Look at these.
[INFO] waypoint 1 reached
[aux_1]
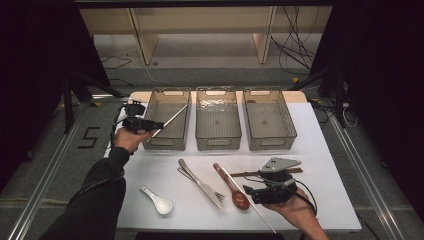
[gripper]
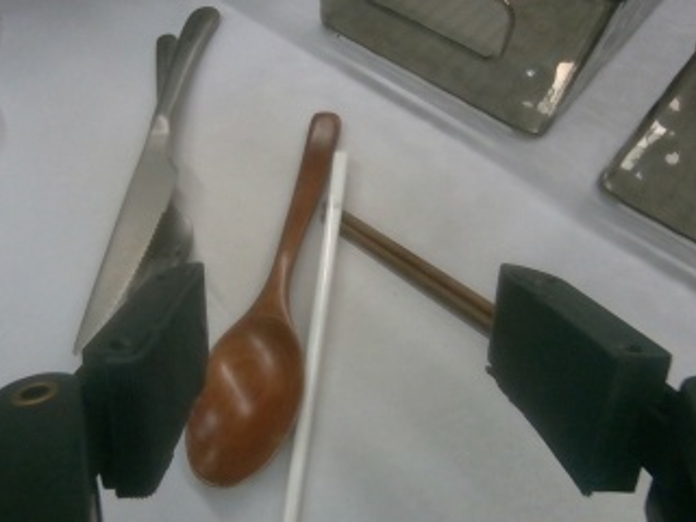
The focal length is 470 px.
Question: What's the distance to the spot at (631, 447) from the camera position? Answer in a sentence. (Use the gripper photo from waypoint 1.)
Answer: I'd estimate 73 millimetres.

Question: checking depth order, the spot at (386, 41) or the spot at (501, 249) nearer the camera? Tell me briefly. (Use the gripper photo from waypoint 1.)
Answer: Going with the spot at (501, 249).

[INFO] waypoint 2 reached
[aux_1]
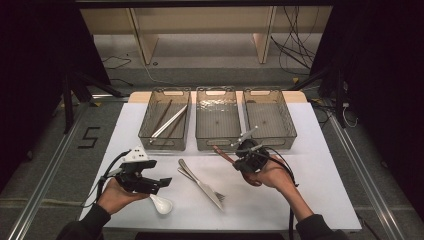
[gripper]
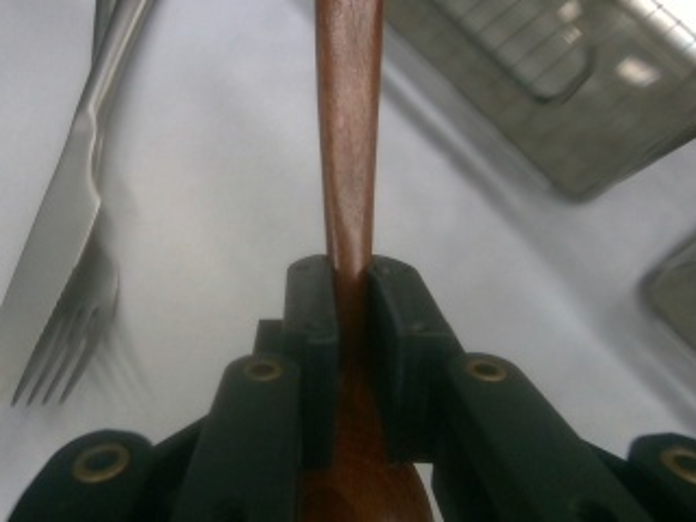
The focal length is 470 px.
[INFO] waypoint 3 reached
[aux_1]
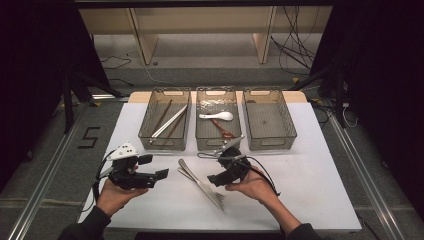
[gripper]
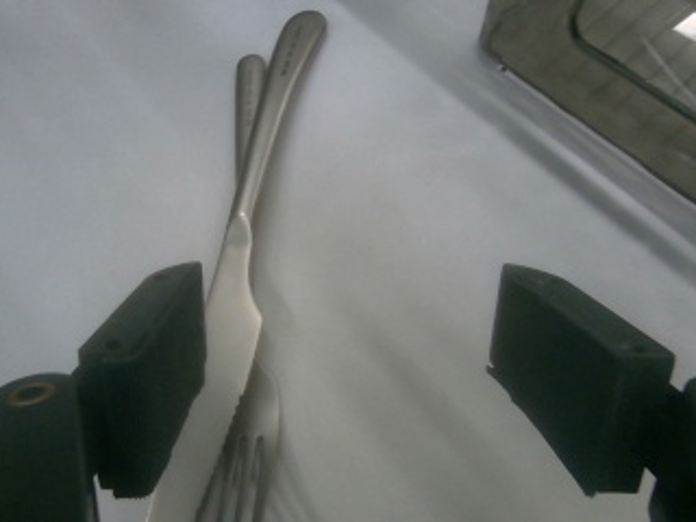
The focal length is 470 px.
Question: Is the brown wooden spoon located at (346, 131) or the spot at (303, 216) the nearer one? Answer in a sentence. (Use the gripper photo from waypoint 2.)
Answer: The brown wooden spoon located at (346, 131) is the nearer one.

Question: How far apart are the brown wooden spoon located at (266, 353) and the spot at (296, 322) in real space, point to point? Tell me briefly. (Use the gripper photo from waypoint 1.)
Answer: Estimated: 27 millimetres.

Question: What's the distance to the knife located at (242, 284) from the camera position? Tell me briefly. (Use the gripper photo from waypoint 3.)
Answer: Depth: 159 millimetres.

